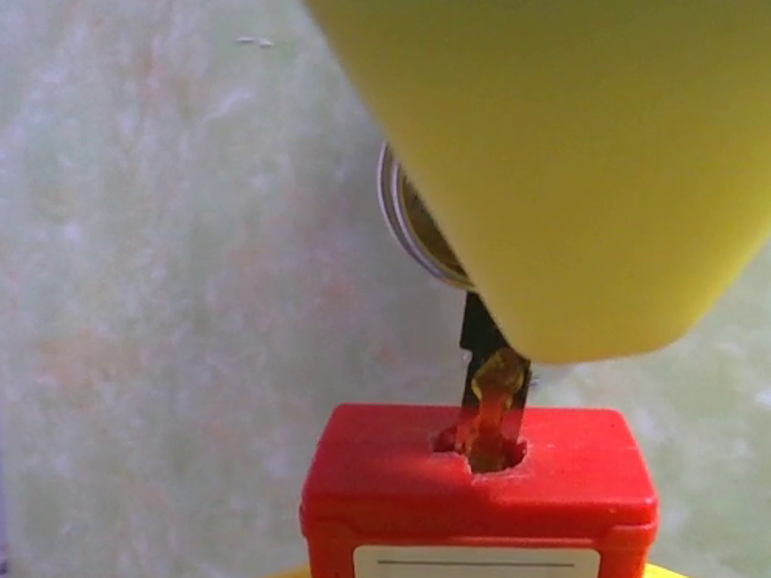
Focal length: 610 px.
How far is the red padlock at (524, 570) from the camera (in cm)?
6.6
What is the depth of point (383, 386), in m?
0.350
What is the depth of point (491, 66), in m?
0.030
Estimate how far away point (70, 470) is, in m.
0.477
